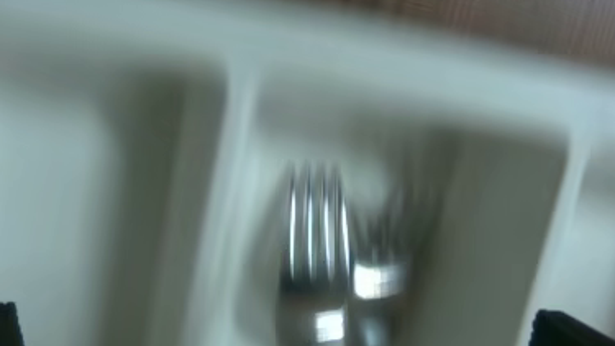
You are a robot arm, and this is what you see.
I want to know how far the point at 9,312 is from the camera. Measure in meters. 0.089 m.
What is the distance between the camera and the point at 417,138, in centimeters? 20.1 cm.
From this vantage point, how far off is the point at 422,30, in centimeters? 19.3 cm.
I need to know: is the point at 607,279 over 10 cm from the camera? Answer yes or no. Yes.
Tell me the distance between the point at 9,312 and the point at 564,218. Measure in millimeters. 153 mm.
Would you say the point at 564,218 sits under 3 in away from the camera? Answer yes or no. No.
